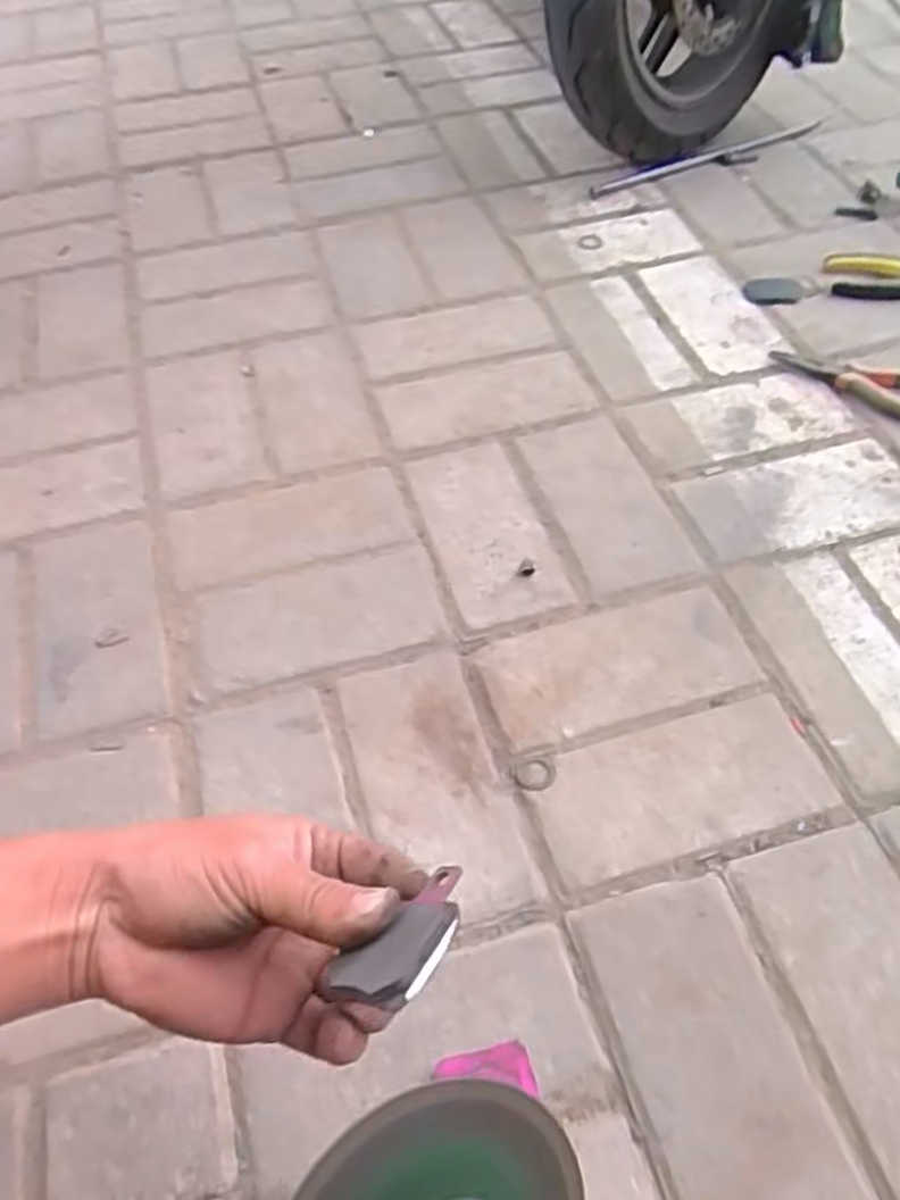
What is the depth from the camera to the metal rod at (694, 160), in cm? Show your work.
Edges: (589, 192), (818, 128)
Real size parallel to the image plane ≈ 28.1 cm
Apparent size = √((818 - 589)² + (192 - 128)²) = 238 px
Focal length ≈ 880 px
Depth = focal length · real size / apparent size = 880 · 28.1 / 238 = 103.9 cm
